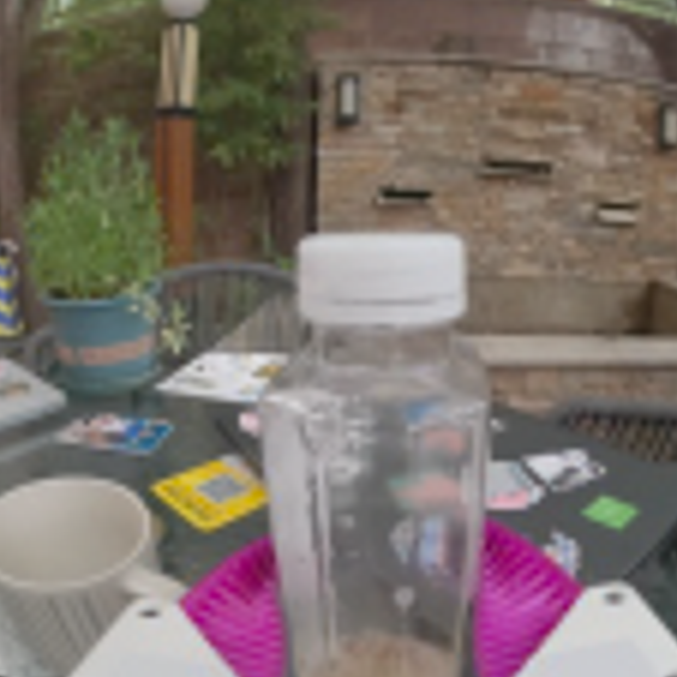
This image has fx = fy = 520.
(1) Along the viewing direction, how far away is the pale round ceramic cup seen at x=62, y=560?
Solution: I'd estimate 25.1 centimetres.
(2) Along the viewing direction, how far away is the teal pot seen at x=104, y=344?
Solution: I'd estimate 60.9 centimetres.
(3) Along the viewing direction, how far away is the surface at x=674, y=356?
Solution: I'd estimate 161.6 centimetres.
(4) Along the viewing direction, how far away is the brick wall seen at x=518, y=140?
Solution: I'd estimate 308.0 centimetres.
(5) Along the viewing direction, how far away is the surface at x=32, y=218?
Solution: I'd estimate 59.2 centimetres.
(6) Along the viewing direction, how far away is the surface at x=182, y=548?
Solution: I'd estimate 33.6 centimetres.
